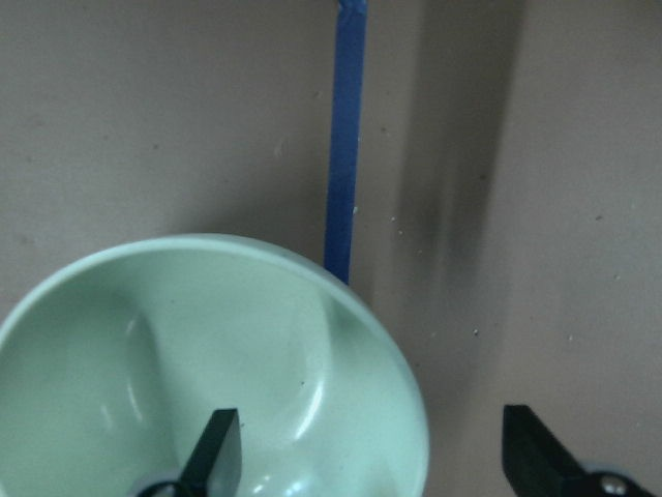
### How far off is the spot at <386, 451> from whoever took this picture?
158mm

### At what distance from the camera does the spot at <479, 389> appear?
200mm

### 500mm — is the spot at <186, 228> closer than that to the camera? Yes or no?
yes

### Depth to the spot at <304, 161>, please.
174mm

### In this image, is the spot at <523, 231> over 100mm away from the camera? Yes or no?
yes

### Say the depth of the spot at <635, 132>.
169mm

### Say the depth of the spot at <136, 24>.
162mm

